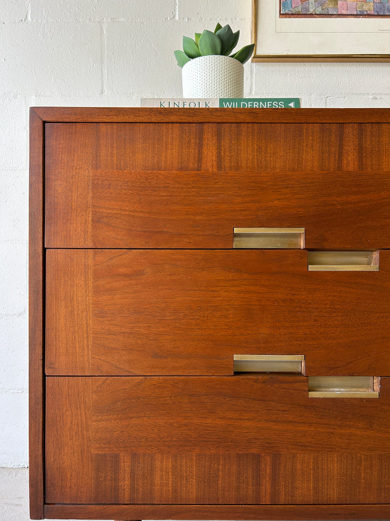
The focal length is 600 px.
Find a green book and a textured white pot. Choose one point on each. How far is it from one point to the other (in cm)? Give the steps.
Green book: at (260, 103), depth ~ 104.7 cm
Textured white pot: at (213, 77), depth ~ 108.7 cm
Offset across the image ~ 9.9 cm
Depth offset = 108.7 - 104.7 = 4.0 cm
Straight-line distance = sqrt(offset across the image**2 + depth offset**2) = sqrt(9.9**2 + 4.0**2) = 10.7 cm
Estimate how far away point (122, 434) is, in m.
0.96
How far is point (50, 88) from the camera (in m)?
1.36
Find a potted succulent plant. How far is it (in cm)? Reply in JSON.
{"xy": [212, 63], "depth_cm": 108.5}
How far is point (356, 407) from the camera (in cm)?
95.3
